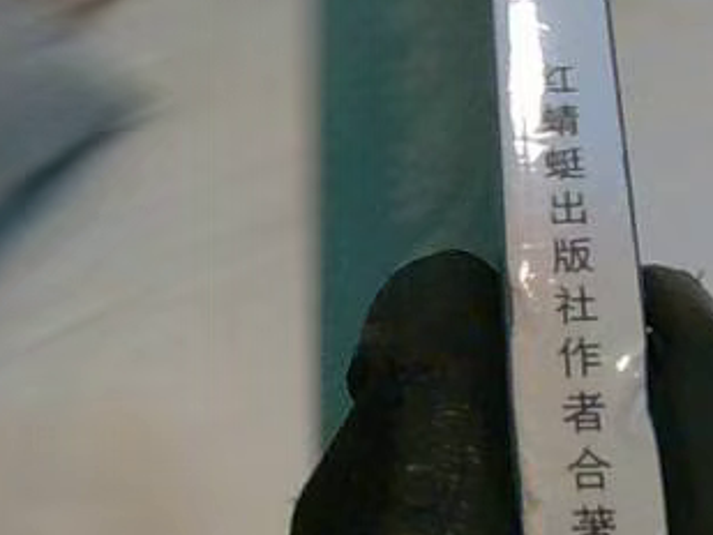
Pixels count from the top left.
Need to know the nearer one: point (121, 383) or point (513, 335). point (513, 335)
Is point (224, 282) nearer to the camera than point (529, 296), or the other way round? point (529, 296)
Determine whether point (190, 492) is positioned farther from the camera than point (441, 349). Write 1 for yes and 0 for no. 1
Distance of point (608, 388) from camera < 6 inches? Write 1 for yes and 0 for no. 1
